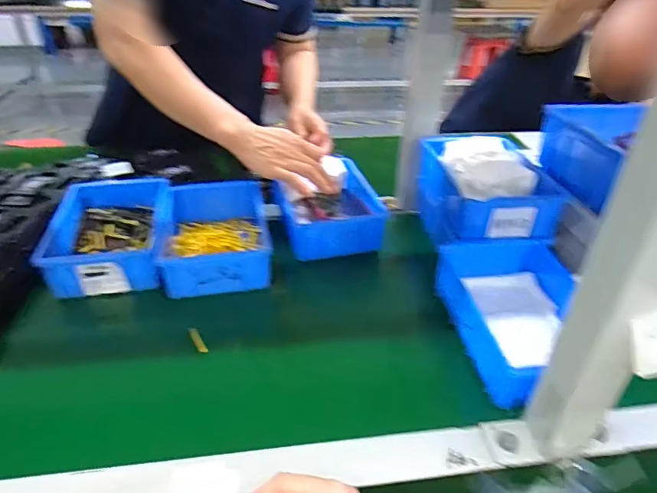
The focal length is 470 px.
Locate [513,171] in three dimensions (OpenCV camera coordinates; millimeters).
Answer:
(247, -100, 628)

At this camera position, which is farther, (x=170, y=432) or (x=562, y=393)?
(x=170, y=432)

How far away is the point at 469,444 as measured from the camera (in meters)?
0.422

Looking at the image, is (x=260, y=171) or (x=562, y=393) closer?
(x=562, y=393)

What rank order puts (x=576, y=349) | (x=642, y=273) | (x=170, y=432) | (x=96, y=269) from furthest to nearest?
(x=170, y=432) > (x=96, y=269) > (x=576, y=349) > (x=642, y=273)

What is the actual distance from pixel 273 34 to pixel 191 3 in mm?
166

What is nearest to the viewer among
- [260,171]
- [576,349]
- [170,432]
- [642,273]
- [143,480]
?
[642,273]

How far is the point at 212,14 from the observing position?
0.801 meters

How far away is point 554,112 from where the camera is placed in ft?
2.080

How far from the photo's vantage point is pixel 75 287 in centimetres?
56.6

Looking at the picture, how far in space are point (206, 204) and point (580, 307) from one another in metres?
0.531

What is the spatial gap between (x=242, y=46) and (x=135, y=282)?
0.501 metres

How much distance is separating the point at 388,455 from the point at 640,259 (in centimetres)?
25.5

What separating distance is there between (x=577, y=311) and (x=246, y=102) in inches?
29.53

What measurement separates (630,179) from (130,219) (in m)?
0.634

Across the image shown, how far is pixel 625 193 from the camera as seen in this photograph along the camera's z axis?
302mm

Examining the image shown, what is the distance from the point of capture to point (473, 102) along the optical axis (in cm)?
129.7

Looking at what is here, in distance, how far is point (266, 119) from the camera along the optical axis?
1081mm

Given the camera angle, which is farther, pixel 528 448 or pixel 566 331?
pixel 528 448

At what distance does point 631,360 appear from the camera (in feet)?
1.103

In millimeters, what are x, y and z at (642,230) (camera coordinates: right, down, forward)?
(192, -10, 286)

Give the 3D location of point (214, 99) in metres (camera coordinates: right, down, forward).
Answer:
(-0.166, -0.213, 0.683)

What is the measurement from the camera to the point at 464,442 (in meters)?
0.423
